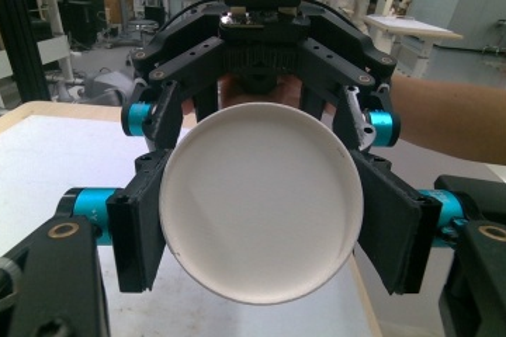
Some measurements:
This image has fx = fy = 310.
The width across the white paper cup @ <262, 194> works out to 57 millimeters.
